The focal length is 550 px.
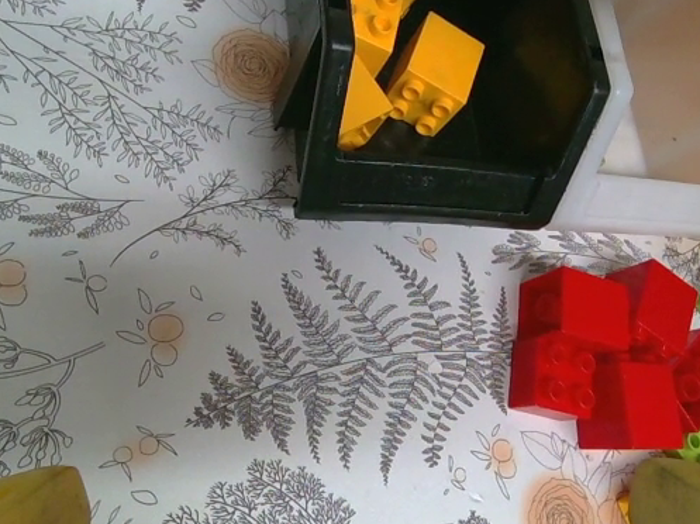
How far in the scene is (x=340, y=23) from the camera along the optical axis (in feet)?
0.597

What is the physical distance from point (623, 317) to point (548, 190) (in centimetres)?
7.0

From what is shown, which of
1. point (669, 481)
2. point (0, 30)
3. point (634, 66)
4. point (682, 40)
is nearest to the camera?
point (669, 481)

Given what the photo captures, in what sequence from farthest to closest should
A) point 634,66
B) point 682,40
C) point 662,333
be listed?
point 634,66, point 682,40, point 662,333

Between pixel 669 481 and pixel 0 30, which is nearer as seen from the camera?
pixel 669 481

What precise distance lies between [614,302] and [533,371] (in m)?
0.051

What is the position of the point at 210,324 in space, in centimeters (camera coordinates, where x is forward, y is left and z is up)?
(21.6, 5.5, -2.5)

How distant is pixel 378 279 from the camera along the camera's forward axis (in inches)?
9.76

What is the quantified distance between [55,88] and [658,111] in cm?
31.9

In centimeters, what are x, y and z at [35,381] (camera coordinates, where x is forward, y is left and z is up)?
(18.8, 11.0, -4.2)

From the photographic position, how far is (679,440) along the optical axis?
241mm

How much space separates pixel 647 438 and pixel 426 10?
242 mm

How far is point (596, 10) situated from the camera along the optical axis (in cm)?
23.3

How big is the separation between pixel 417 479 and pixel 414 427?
0.070ft

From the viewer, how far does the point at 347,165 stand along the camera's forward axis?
0.678 ft

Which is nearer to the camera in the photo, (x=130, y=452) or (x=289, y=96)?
(x=130, y=452)

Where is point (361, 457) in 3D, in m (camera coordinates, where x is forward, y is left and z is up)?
(0.220, -0.005, -0.080)

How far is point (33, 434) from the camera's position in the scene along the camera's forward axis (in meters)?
0.183

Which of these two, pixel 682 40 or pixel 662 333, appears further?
pixel 682 40

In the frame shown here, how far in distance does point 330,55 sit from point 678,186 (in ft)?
0.636

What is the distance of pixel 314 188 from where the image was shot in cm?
20.7

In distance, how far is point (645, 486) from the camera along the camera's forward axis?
0.089 m

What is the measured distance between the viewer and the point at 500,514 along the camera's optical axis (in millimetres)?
234
